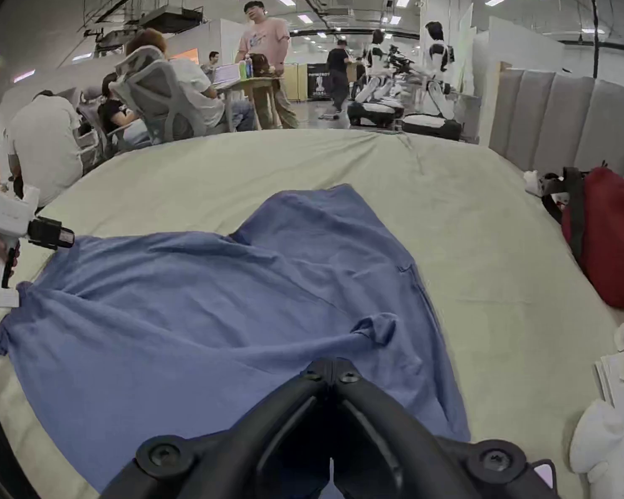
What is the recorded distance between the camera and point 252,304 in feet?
0.706

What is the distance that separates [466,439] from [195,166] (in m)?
0.735

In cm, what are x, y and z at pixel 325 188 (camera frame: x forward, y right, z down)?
(41.1, 2.2, -10.7)

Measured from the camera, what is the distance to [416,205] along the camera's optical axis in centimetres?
35.5

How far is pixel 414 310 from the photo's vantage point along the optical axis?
0.197 m

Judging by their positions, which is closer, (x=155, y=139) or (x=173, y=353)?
(x=173, y=353)

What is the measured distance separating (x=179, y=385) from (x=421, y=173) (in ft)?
1.765

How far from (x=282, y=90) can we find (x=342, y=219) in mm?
2356

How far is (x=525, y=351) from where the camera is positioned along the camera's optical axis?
0.147 meters

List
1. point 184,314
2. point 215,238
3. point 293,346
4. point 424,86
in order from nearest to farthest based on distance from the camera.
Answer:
point 293,346 < point 184,314 < point 215,238 < point 424,86

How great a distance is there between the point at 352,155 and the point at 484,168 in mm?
371

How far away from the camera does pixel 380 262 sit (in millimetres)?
244

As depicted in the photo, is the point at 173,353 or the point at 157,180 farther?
the point at 157,180

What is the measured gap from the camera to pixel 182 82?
864 millimetres

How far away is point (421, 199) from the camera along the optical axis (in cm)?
37.0

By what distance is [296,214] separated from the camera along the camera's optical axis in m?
0.313

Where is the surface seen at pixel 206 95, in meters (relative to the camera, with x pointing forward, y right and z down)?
(1.054, -0.591, -0.826)

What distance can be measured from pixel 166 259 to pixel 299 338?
0.202 meters

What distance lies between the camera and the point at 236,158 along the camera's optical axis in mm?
597

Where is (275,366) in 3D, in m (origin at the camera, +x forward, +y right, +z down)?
(0.166, -0.029, 0.087)

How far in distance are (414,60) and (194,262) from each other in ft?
9.758

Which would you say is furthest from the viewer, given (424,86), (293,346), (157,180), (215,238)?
(424,86)

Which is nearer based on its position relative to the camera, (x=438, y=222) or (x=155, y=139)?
(x=438, y=222)
